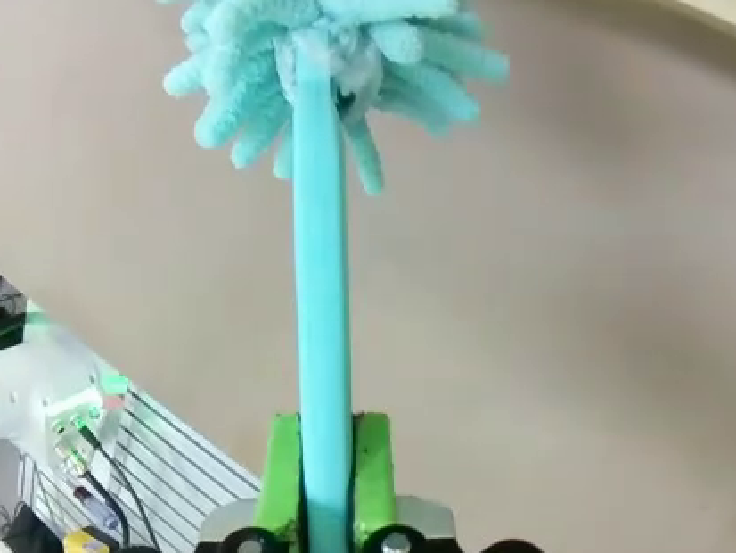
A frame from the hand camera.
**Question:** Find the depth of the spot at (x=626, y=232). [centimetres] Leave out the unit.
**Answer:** 35.9

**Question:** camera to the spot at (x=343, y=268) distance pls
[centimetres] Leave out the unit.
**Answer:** 12.1

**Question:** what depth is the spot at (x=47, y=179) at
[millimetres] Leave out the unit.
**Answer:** 605

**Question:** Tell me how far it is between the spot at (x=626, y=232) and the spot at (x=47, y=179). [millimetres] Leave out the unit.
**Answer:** 547

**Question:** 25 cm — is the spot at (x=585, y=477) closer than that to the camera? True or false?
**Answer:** false

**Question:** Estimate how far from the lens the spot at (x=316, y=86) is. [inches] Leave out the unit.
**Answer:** 4.7

